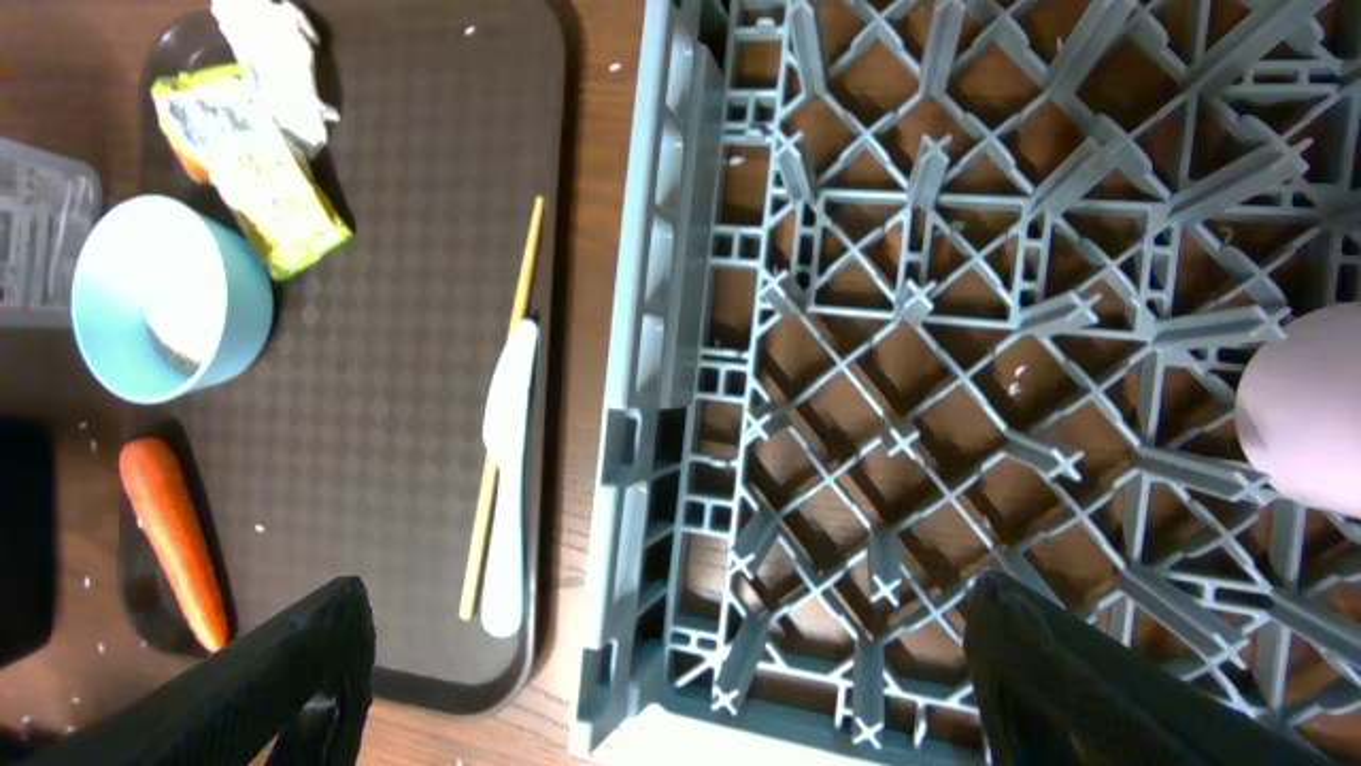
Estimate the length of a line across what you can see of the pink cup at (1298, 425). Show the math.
True span ~ 6.5 cm
Opposite edges: (1298, 318), (1298, 501)
Span in the image = 501 - 318 = 183 px
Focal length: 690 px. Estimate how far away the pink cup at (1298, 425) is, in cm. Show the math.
Depth = focal length * true span / span in the image = 690 * 6.5 / 183 = 24.5 cm
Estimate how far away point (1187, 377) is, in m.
0.292
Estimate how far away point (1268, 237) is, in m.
0.284
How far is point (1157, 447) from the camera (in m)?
0.294
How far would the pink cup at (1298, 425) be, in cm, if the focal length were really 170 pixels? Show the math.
Depth = focal length * true span / span in the image = 170 * 6.5 / 183 = 6.0 cm
